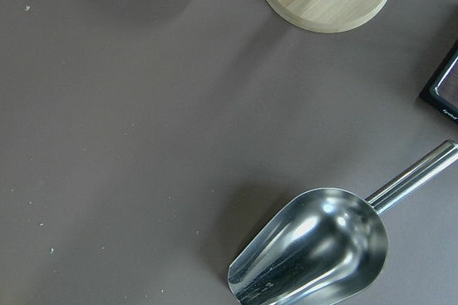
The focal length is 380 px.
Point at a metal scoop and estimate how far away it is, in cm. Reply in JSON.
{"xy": [322, 250], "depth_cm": 35.6}
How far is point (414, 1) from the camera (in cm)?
42.0
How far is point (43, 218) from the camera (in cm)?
37.6
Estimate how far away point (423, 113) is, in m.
0.398
